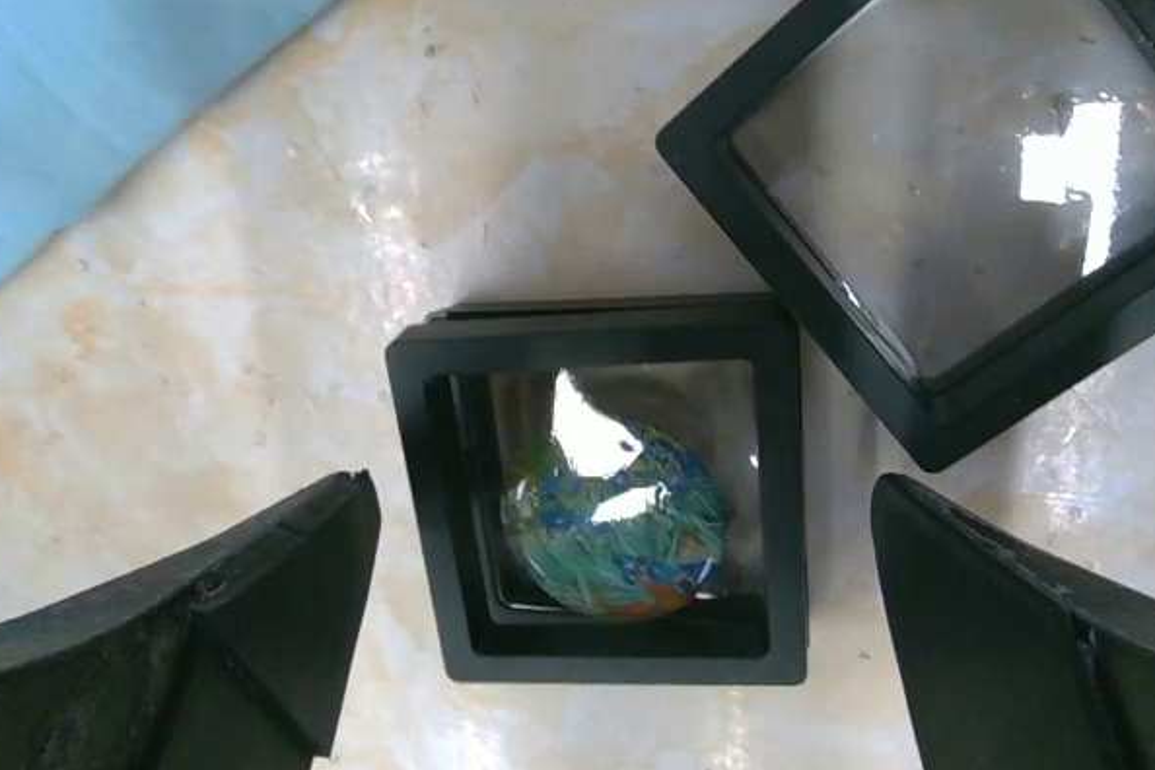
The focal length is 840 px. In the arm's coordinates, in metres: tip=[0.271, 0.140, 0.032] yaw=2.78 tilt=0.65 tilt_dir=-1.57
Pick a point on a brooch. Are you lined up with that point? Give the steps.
Brooch: at (619, 524)
Where the gripper would land, going straight down: (623, 481)
Offset right in the picture ≈ 0.000 m
Offset up in the picture ≈ -0.008 m
Picture right, in the arm's axes = (cos(yaw), sin(yaw)) = (cos(2.78), sin(2.78)) = (-0.935, 0.354)
Picture up, in the arm's axes = (-sin(yaw), cos(yaw)) = (-0.354, -0.935)
Move = offset right · picture right + offset up · picture up = 0.000 · (-0.935, 0.354) + (-0.008) · (-0.354, -0.935) = (0.003, 0.007) m
New position = tip + move = (0.271, 0.140) + (0.003, 0.007) = (0.274, 0.147) m
Distance to move = √(0.003² + 0.007²) = 0.008 m
Lined up (within 0.02 m)? 0.008 < 0.02, so yes
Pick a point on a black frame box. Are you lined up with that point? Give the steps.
Black frame box: at (442, 485)
Where the gripper would land, going straight down: (623, 481)
Offset right in the picture ≈ -0.034 m
Offset up in the picture ≈ -0.003 m
Picture right, in the arm's axes = (cos(yaw), sin(yaw)) = (cos(2.78), sin(2.78)) = (-0.935, 0.354)
Picture up, in the arm's axes = (-sin(yaw), cos(yaw)) = (-0.354, -0.935)
Move = offset right · picture right + offset up · picture up = -0.034 · (-0.935, 0.354) + (-0.003) · (-0.354, -0.935) = (0.033, -0.009) m
New position = tip + move = (0.271, 0.140) + (0.033, -0.009) = (0.304, 0.131) m
Distance to move = √(0.033² + (-0.009)²) = 0.034 m
Lined up (within 0.02 m)? 0.034 ≥ 0.02, so no
